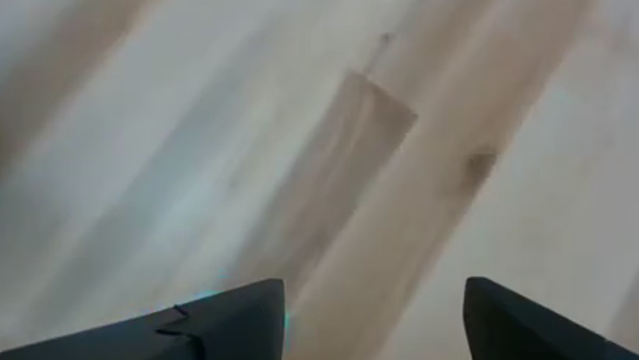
Query: More than 100 mm between the camera and pixel (25, 37)? Reply YES or NO.
Result: YES
Query: Are the camera and pixel (212, 88) separated by more than 600 mm? Reply YES or NO.
Result: NO
Query: What is the distance between the camera and pixel (591, 138) in millimetres? Digits only.
Result: 255
